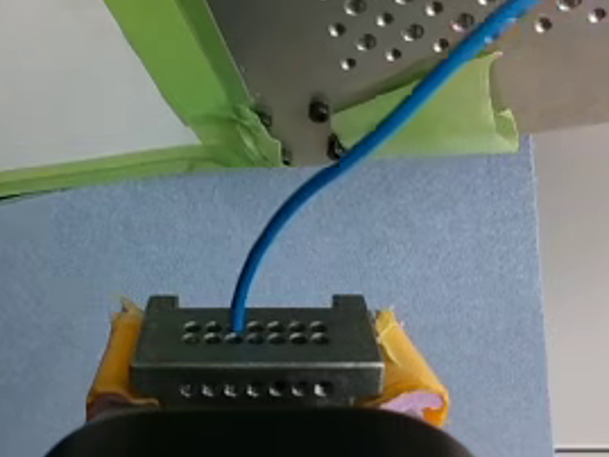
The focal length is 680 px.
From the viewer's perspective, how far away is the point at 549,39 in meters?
0.299

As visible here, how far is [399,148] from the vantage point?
34.8 cm

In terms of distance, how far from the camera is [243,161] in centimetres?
38.4

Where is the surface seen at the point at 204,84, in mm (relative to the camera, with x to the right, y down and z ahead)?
(-49, -70, 332)

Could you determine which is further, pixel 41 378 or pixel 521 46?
pixel 41 378

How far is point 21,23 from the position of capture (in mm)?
307

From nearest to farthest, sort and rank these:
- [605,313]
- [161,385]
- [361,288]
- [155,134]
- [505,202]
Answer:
[161,385] < [155,134] < [505,202] < [361,288] < [605,313]

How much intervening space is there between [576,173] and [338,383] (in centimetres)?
35.7

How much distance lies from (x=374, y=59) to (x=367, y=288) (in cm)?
22.7

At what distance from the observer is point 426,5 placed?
287 mm

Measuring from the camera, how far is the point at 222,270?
1.582 ft

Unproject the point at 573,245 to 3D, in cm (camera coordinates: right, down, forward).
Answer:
(18.2, 1.2, 48.4)

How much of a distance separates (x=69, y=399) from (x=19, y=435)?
0.083 meters

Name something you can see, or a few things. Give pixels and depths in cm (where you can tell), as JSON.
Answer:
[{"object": "perforated metal table", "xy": [465, 19]}, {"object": "green tape", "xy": [148, 19], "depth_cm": 30.0}]

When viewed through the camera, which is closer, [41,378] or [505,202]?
[505,202]

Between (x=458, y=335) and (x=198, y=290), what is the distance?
0.675 ft

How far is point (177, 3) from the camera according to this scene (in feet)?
0.954

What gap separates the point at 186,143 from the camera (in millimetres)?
381
